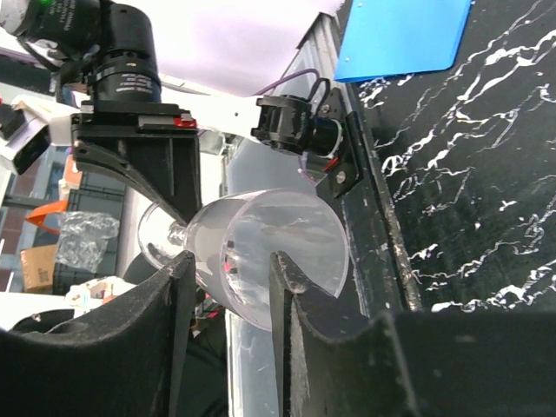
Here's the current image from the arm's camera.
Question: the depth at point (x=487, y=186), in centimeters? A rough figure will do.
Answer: 40 cm

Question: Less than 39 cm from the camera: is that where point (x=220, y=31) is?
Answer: no

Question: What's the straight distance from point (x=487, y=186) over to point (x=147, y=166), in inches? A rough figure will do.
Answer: 13 in

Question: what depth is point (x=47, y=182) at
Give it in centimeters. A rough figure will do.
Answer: 259 cm

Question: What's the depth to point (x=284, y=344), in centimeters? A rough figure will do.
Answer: 10 cm

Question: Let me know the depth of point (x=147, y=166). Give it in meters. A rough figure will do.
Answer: 0.30 m

